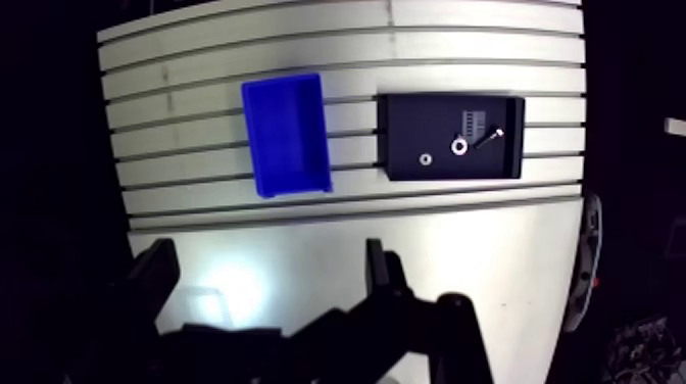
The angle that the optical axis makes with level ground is 75 degrees.
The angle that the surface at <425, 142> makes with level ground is 2 degrees.
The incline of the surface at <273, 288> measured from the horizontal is 0 degrees.
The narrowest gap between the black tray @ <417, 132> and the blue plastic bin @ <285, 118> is 7 centimetres.
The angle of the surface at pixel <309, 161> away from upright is 87 degrees.
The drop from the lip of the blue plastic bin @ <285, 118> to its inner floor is 7 centimetres.
